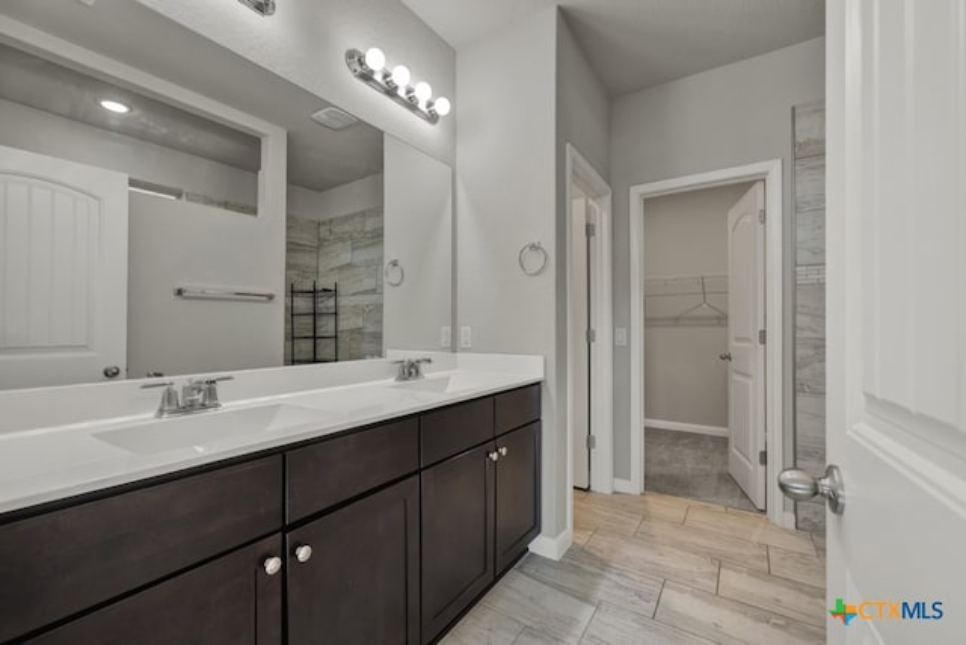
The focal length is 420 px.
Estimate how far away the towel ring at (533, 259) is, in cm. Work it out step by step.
Endpoints: (533, 241), (533, 276)
True size ~ 17.6 cm
Apparent size = 276 - 241 = 35 px
Distance from the camera = focal length * true size / apparent size = 420 * 17.6 / 35 = 211.2 cm
